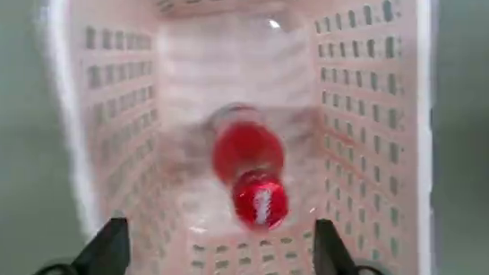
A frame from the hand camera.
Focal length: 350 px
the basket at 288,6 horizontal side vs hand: Right.
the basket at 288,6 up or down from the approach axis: Up.
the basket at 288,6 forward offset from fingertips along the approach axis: 19.9 centimeters.
